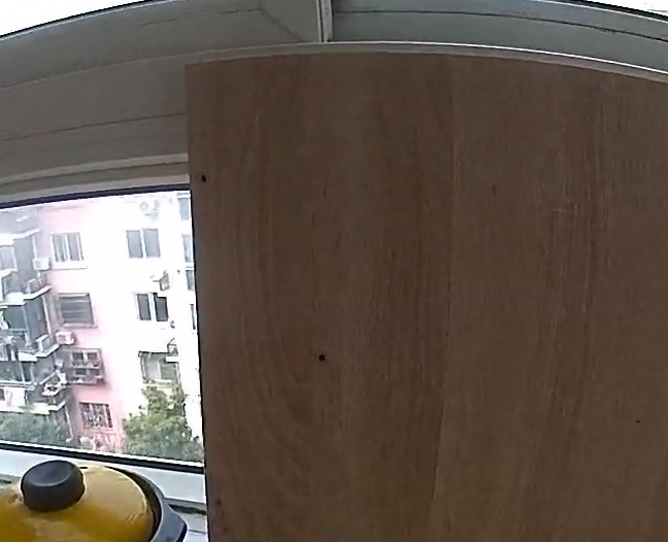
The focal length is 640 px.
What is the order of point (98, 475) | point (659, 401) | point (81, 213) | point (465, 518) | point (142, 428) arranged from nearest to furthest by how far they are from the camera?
point (659, 401) → point (465, 518) → point (98, 475) → point (81, 213) → point (142, 428)

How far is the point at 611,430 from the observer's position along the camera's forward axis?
1.302ft

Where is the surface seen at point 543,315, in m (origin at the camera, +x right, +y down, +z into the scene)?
(0.136, 0.022, 0.397)

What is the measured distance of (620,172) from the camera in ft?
1.234

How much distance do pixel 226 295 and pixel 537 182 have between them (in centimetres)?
22.1

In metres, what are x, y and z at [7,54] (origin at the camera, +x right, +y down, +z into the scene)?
(-0.253, -0.200, 0.463)

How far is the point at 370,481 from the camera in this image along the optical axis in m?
0.433

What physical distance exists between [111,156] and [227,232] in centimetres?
12.0

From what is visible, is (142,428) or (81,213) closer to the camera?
(81,213)

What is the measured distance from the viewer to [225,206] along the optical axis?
16.82 inches

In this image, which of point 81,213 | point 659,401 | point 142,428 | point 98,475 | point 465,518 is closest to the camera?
point 659,401

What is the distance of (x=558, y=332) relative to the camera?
1.300ft

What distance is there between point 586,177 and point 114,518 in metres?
0.409

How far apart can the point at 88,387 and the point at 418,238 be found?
0.399m

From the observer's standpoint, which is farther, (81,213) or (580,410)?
(81,213)

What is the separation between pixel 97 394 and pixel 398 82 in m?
0.440

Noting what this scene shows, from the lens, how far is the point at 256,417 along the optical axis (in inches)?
17.45

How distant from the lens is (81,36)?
45.0cm

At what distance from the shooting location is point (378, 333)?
16.49 inches

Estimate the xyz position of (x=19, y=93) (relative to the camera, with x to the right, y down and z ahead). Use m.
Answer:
(-0.243, -0.162, 0.465)

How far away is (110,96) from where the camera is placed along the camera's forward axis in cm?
45.2

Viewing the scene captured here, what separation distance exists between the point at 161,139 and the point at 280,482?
0.887 feet

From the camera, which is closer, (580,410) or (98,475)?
(580,410)
